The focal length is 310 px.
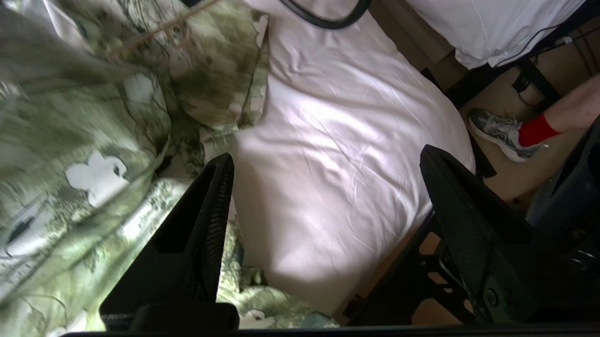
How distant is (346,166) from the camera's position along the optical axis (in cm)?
37.1

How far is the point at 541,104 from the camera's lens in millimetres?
1298

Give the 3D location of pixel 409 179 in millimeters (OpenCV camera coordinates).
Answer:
(142, 9, 395)

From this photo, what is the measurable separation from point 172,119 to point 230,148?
0.226 ft

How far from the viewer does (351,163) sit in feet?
1.225

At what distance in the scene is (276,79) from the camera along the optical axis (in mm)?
379

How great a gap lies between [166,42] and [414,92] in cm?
32.4

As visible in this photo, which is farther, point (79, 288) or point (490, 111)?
point (490, 111)

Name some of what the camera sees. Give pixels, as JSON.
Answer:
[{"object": "shirt", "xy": [85, 141]}]

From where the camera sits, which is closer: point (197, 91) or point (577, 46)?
point (197, 91)

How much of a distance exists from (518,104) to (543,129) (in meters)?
0.316

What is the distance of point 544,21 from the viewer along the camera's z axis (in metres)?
0.736

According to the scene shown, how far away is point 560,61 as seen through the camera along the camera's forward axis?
1330 mm

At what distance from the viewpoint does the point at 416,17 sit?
1070 mm

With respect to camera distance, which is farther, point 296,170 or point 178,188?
point 296,170

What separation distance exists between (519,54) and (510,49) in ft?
0.119

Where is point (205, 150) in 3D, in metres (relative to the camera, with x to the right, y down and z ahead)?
(-0.102, -0.024, 0.326)

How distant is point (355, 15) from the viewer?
1.411 feet
